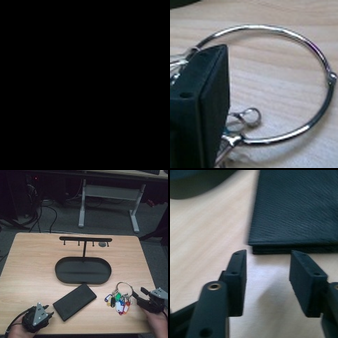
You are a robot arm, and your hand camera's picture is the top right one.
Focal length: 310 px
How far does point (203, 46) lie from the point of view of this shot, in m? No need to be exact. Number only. 0.19
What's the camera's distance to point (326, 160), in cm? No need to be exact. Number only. 14
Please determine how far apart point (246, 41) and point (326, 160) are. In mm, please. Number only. 91
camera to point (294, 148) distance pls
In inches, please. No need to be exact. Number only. 6
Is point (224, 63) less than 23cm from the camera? Yep.
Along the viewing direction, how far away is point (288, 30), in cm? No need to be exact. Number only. 20
